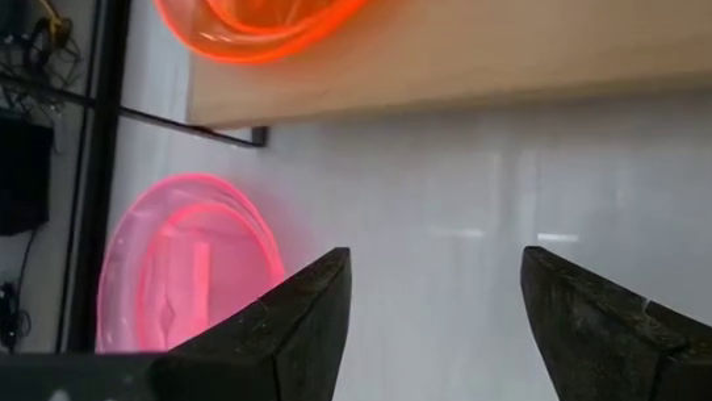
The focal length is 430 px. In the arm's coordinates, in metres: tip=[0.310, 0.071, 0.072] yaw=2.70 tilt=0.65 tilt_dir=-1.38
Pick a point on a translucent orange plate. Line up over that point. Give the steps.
Translucent orange plate: at (248, 9)
Where the gripper would land: (506, 271)
Offset right in the picture ≈ -0.097 m
Offset up in the picture ≈ 0.116 m
Picture right, in the arm's axes = (cos(yaw), sin(yaw)) = (cos(2.70), sin(2.70)) = (-0.904, 0.427)
Picture up, in the arm's axes = (-sin(yaw), cos(yaw)) = (-0.427, -0.904)
Move = offset right * picture right + offset up * picture up = -0.097 * (-0.904, 0.427) + 0.116 * (-0.427, -0.904) = (0.038, -0.146) m
Goal = tip + move = (0.310, 0.071) + (0.038, -0.146) = (0.348, -0.075) m
Distance to move = sqrt(0.038^2 + (-0.146)^2) = 0.151 m
Lined up before the move (within 0.02 m)? 0.151 >= 0.02, so no
